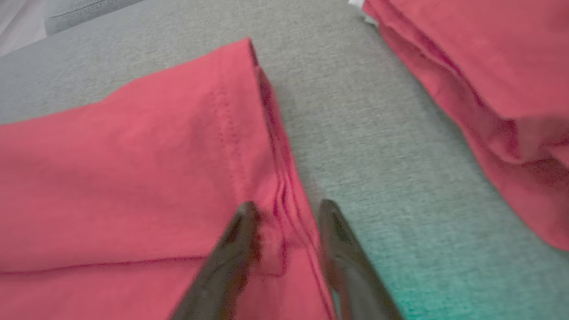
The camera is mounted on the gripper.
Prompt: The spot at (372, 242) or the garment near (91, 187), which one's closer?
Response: the spot at (372, 242)

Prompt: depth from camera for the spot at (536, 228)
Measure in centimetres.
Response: about 8.3cm

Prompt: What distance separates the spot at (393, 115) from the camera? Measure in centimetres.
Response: about 11.8cm

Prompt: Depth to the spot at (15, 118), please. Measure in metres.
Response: about 0.170m

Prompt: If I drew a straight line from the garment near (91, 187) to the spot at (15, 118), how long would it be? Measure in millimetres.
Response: about 110mm

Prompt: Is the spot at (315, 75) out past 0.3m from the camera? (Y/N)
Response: N

